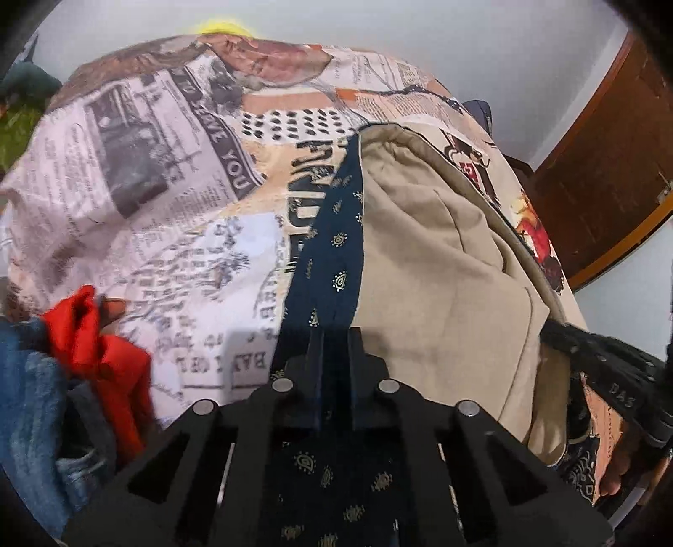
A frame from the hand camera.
Q: What's the range from the camera to the spot at pixel 213,139 (inches)? Digits only.
A: 8.5
Q: Need the farther of the spot at pixel 415,450 and the spot at pixel 206,189 from the camera.
A: spot at pixel 206,189
Q: distance the spot at pixel 395,84 and the spot at pixel 206,189
(in inches) Digits only.
A: 12.2
